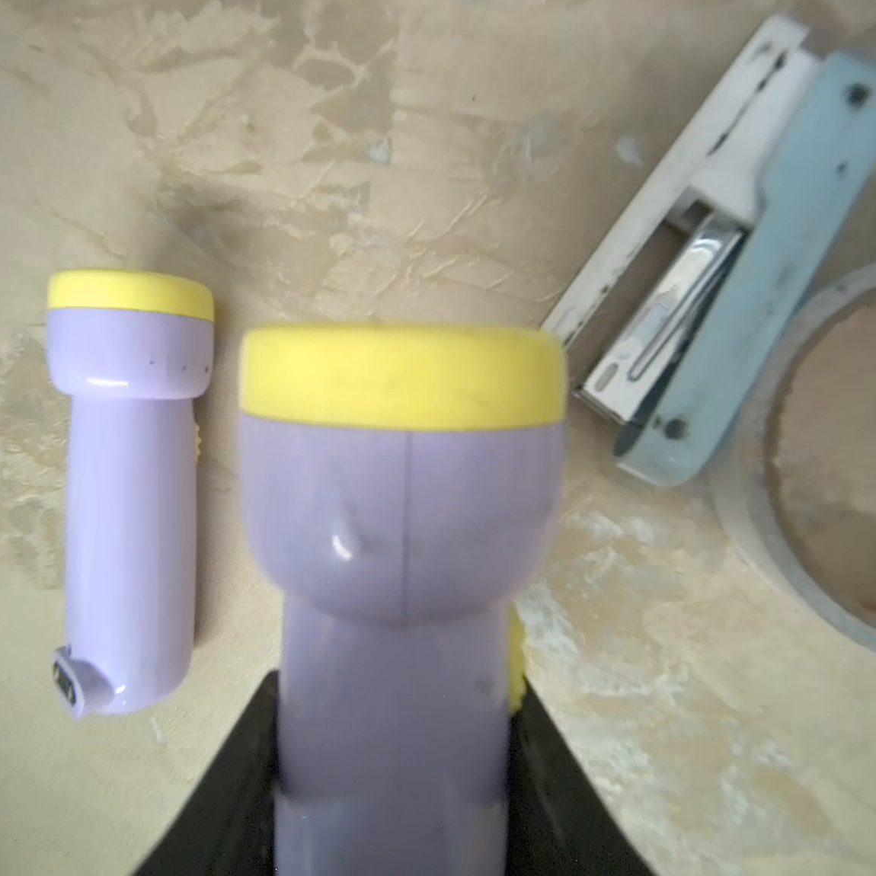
Can you tell whether the stapler is broader than 90 millimetres? Yes or no?
no
Compute the depth of the stapler in camera coordinates. Roughly is fine. Don't use digits.
one hundred twenty-one millimetres
